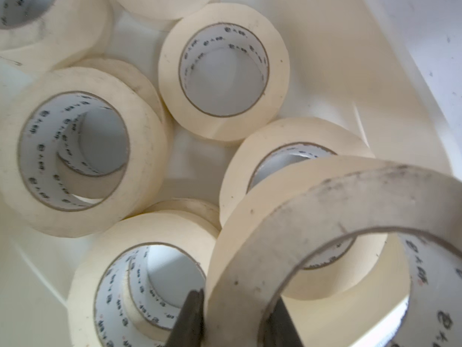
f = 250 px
[request] Determine whether the tape roll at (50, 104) must move left or right to become horizontally centred in the image.
[reply] right
[request] With the gripper camera view in mind, would the tape roll be narrower than 20 centimeters? (Y/N)
[reply] Y.
